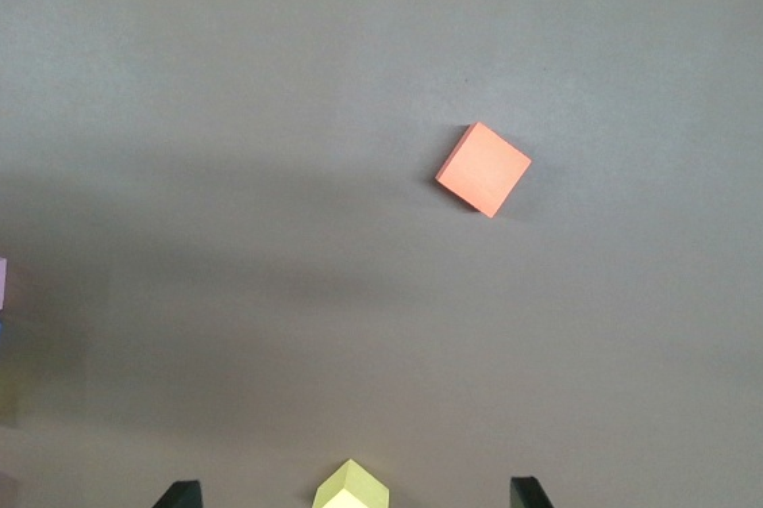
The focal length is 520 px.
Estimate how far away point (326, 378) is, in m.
0.586
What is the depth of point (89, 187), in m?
0.539
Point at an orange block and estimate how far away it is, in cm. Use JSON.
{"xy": [484, 169], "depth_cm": 46.2}
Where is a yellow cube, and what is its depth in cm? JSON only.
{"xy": [351, 503], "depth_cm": 56.0}
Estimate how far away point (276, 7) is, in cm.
48.7
